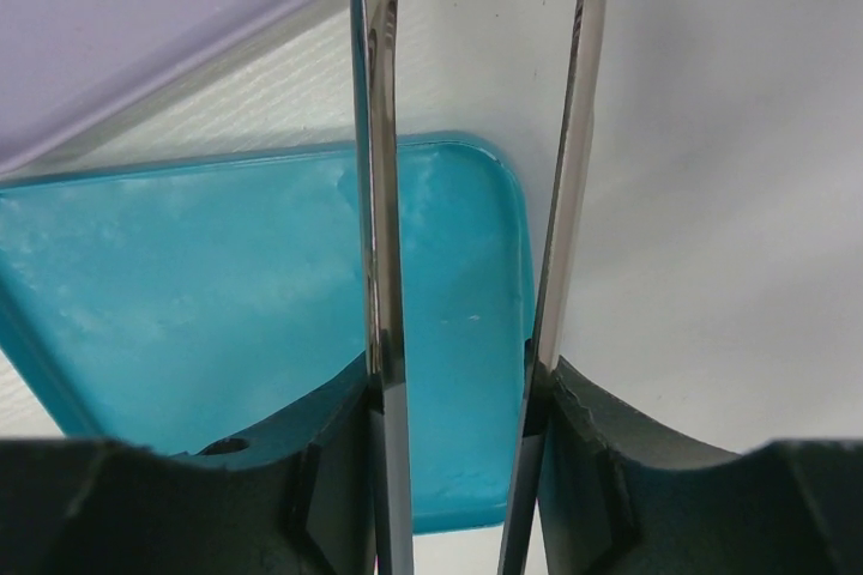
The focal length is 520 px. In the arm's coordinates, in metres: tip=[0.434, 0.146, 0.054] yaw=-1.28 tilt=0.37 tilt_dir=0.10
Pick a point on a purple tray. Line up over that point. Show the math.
Purple tray: at (62, 59)
Spot straight below the gripper: (451, 279)
Offset right in the image ≈ -0.107 m
Offset up in the image ≈ 0.073 m
Image right, in the arm's axes = (cos(yaw), sin(yaw)) = (cos(-1.28), sin(-1.28)) = (0.287, -0.958)
Image up, in the arm's axes = (-sin(yaw), cos(yaw)) = (0.958, 0.287)
Move = offset right * image right + offset up * image up = -0.107 * (0.287, -0.958) + 0.073 * (0.958, 0.287) = (0.039, 0.123) m
Target = tip + move = (0.434, 0.146) + (0.039, 0.123) = (0.473, 0.269) m
Length of the move = sqrt(0.039^2 + 0.123^2) = 0.129 m
Lined up before moving (within 0.02 m)? 0.129 >= 0.02, so no
